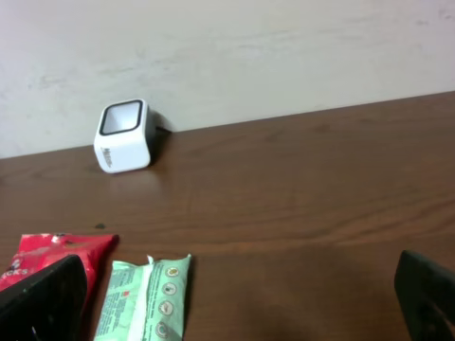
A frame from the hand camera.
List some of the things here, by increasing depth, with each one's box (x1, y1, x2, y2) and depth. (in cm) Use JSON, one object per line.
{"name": "green snack packet", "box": [94, 255, 191, 341], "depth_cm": 25.8}
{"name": "white cube device", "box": [94, 99, 155, 173], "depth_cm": 50.4}

